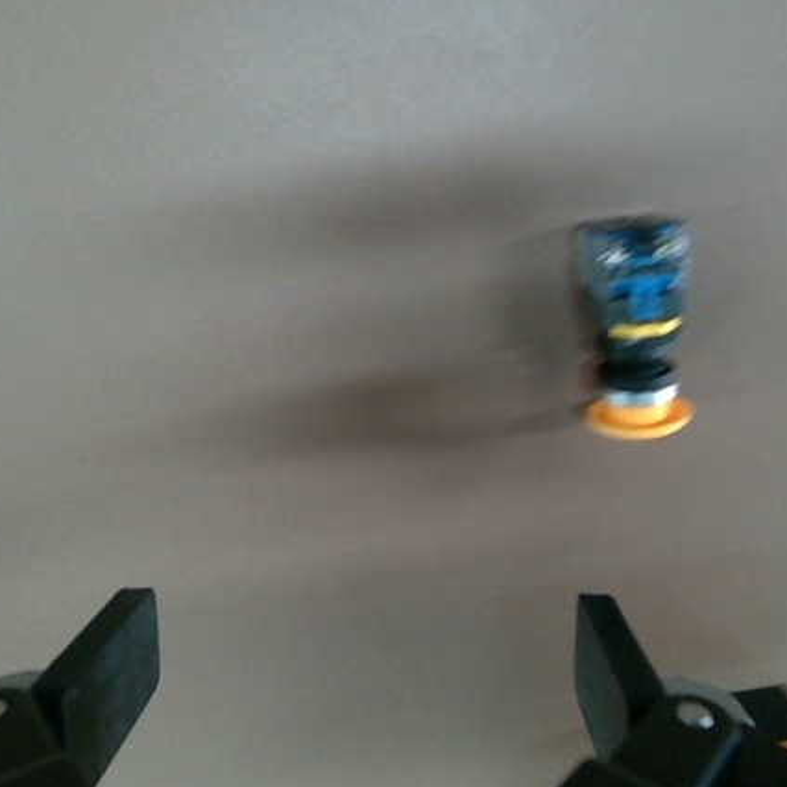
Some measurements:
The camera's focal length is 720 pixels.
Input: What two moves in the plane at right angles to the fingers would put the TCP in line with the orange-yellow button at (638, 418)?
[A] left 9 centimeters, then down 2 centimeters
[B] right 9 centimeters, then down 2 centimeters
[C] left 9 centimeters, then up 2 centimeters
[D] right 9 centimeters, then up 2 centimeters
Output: [D] right 9 centimeters, then up 2 centimeters
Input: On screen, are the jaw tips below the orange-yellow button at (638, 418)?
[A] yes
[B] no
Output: [A] yes
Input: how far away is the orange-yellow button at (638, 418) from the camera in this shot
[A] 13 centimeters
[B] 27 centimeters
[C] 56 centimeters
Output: [B] 27 centimeters
